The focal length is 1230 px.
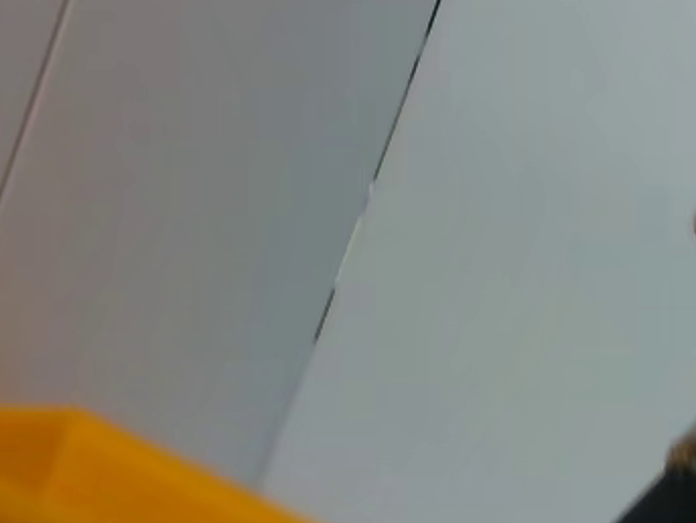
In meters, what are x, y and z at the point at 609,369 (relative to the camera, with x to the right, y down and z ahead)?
(0.185, 0.077, 0.864)

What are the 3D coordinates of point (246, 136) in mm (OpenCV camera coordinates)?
(-60, -74, 743)

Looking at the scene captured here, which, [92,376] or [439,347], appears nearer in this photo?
[92,376]

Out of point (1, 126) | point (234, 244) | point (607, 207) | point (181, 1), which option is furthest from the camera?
point (607, 207)

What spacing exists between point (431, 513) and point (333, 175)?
258mm

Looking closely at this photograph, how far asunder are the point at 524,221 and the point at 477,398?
134 mm

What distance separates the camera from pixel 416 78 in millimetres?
927

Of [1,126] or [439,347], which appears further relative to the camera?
[439,347]

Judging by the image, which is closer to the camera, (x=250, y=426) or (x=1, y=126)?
(x=1, y=126)

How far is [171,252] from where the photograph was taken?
711 millimetres

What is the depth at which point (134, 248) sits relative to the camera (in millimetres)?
677

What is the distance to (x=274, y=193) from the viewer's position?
31.57 inches

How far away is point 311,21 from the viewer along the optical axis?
0.763m

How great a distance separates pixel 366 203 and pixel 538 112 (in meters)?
0.146

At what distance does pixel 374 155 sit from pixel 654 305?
23.3 centimetres

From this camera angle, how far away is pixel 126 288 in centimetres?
68.6

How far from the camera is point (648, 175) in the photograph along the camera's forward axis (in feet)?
2.841

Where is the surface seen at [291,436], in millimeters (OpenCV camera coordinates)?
(-43, 134, 939)

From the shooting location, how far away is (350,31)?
0.815m

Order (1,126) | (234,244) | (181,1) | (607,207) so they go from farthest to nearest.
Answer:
(607,207)
(234,244)
(181,1)
(1,126)

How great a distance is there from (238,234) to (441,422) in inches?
9.08

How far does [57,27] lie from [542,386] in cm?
45.7

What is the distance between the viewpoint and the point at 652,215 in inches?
33.97
